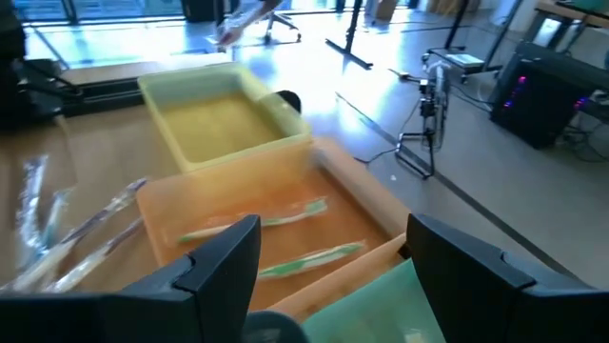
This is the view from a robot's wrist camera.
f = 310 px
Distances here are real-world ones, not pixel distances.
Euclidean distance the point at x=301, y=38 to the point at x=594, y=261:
3.1m.
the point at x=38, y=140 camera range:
0.4m.
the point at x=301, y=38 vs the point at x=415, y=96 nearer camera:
The point at x=415, y=96.
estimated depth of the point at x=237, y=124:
0.5m.
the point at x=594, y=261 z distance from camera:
1.6m.
